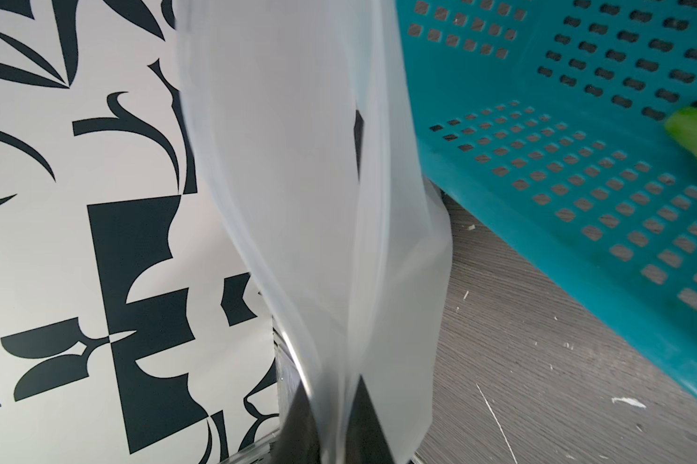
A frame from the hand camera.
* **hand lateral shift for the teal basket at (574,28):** 13.5 centimetres right
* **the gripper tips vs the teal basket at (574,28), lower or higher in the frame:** lower
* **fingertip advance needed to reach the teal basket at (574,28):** 14.9 centimetres
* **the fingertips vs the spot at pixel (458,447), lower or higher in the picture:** higher
